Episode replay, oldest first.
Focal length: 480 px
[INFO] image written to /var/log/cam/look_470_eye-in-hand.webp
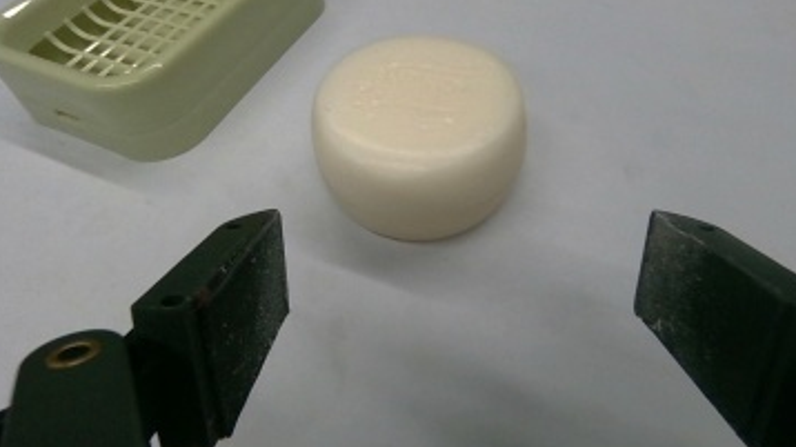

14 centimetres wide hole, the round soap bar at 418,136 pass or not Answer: yep
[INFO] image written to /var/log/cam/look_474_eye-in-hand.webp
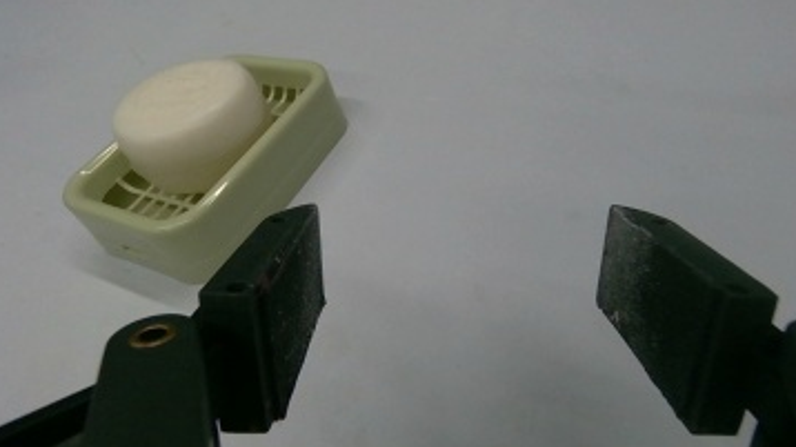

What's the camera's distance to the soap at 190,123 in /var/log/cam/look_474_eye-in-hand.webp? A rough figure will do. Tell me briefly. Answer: Maybe 20 centimetres.
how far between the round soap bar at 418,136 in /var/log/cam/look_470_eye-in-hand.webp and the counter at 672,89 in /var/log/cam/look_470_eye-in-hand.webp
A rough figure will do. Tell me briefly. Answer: Straight line: 12 centimetres.
